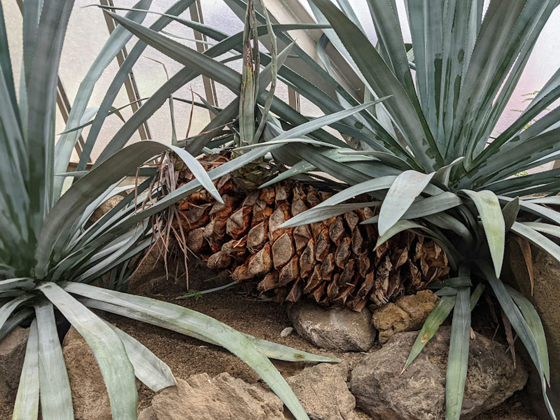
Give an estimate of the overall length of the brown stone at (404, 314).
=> Roughly 4.7 in.
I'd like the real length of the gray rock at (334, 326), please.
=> Roughly 6.3 in.
